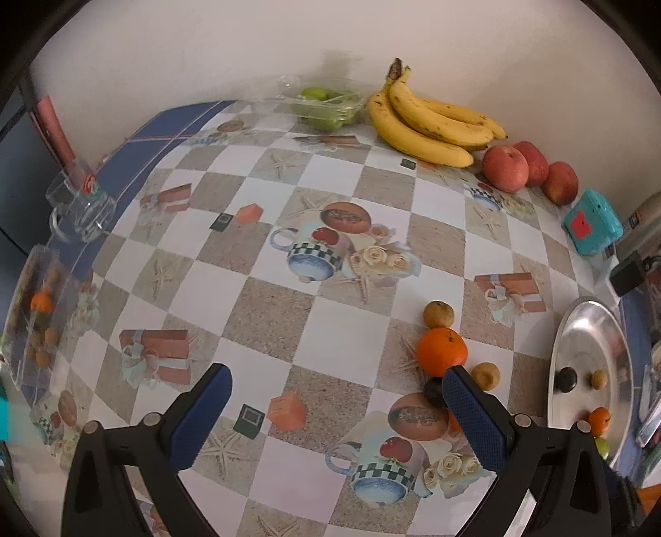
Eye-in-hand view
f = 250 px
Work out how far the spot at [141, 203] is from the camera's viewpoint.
about 10.6 inches
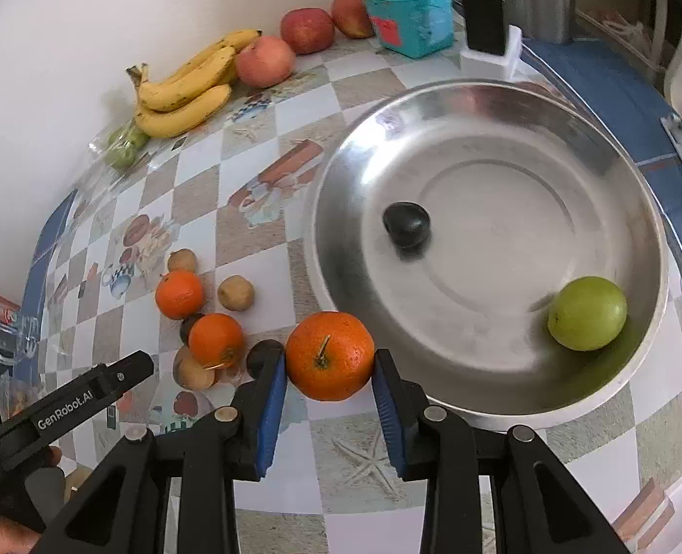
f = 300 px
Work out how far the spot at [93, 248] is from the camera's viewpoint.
about 12.7 inches
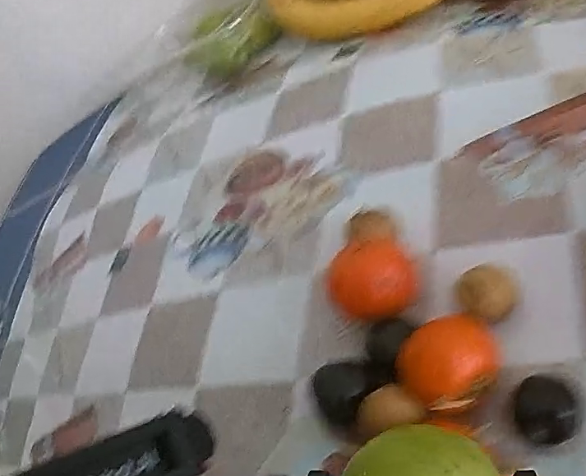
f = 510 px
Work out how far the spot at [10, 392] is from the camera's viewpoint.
about 16.2 inches
